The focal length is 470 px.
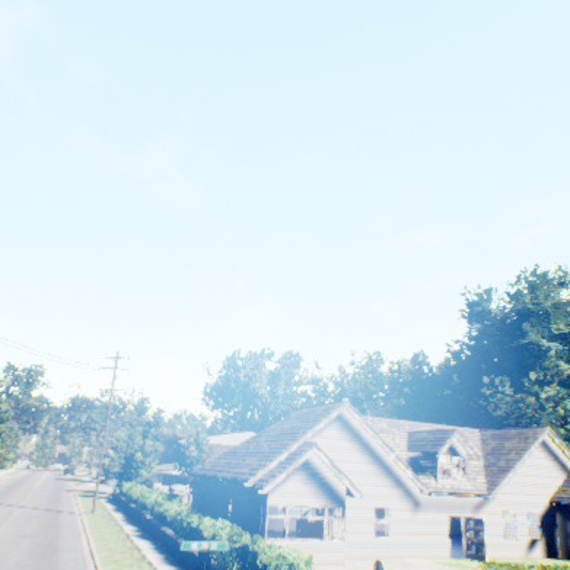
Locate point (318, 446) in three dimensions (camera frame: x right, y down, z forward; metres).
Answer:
(1.54, 7.84, 21.67)

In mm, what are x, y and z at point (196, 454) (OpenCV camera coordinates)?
(-9553, 18266, 47617)

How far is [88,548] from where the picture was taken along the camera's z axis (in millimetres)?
19923

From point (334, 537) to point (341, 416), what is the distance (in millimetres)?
5984

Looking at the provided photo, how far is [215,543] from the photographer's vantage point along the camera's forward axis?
910 centimetres

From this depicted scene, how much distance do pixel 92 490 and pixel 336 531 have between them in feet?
136

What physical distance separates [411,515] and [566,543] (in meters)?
11.1

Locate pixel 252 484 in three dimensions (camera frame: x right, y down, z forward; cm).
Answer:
(-154, 947, 2096)

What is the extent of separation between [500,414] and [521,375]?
10545 mm

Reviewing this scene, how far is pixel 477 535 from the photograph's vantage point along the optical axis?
25046mm

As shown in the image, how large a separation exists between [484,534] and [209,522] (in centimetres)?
1557

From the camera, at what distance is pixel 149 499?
94.7ft

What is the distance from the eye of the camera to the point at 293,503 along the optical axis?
20.9 m

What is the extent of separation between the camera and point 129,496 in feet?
125

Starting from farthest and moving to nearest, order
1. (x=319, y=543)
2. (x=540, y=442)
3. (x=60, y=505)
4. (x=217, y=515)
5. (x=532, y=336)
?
(x=532, y=336)
(x=60, y=505)
(x=540, y=442)
(x=217, y=515)
(x=319, y=543)

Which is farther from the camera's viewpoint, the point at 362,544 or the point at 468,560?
the point at 468,560

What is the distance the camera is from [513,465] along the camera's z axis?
28.0 metres

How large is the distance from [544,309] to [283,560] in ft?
234

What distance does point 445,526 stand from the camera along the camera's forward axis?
25.2 m

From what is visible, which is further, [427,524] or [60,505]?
[60,505]

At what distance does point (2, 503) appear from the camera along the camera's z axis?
3415 centimetres

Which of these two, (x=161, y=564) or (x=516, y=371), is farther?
(x=516, y=371)

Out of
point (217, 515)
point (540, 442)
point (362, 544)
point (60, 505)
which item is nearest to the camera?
point (362, 544)
